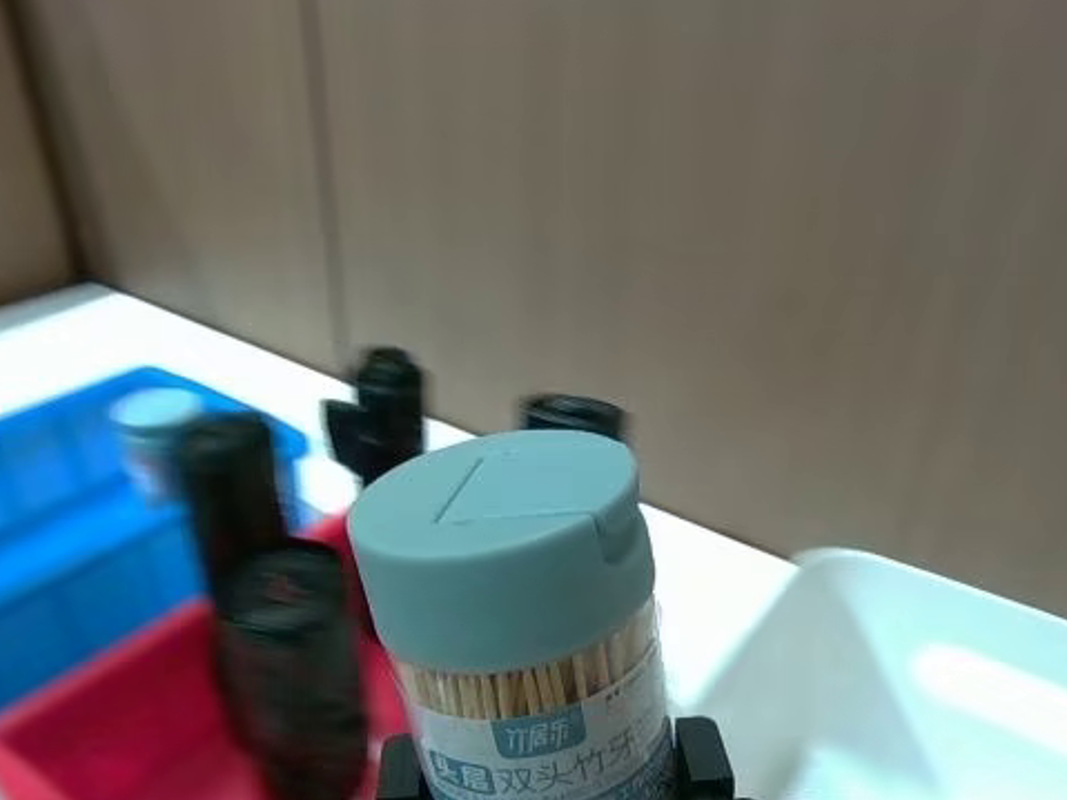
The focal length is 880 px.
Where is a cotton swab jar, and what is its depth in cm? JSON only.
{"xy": [500, 544], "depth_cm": 11.5}
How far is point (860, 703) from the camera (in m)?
0.400
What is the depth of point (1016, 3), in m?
0.369
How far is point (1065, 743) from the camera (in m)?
0.354
